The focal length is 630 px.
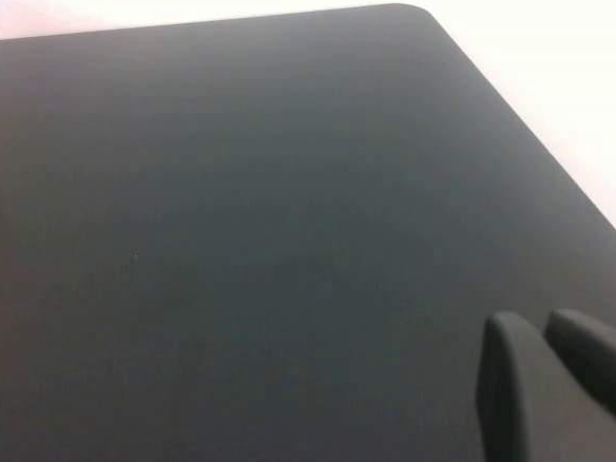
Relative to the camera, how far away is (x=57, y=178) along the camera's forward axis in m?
0.385

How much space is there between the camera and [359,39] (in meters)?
0.556

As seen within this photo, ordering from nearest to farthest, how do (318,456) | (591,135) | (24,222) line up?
(318,456), (24,222), (591,135)

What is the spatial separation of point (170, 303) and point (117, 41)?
30.3cm

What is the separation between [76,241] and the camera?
1.131 feet

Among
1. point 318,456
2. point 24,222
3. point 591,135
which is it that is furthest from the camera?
point 591,135

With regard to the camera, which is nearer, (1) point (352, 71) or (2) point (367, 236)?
(2) point (367, 236)

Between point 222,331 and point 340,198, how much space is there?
0.401 ft

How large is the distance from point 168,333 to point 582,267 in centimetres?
22.4

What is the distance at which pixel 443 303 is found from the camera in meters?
0.324

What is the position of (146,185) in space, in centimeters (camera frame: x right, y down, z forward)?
(-9.9, -2.8, 38.5)

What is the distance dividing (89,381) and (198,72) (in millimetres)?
290

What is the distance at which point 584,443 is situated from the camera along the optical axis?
74 millimetres

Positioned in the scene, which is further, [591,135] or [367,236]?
[591,135]

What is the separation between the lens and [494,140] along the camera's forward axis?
444mm

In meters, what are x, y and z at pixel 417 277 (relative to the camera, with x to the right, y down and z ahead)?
(0.058, 0.025, 0.337)

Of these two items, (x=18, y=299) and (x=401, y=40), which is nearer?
(x=18, y=299)

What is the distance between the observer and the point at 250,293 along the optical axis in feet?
1.056

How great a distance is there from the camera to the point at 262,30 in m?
0.561

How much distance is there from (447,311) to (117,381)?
16.2 centimetres

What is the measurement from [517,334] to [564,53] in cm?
45.7

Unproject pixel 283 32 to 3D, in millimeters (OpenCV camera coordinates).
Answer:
(-22, -174, 560)

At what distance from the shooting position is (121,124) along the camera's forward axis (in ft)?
1.424
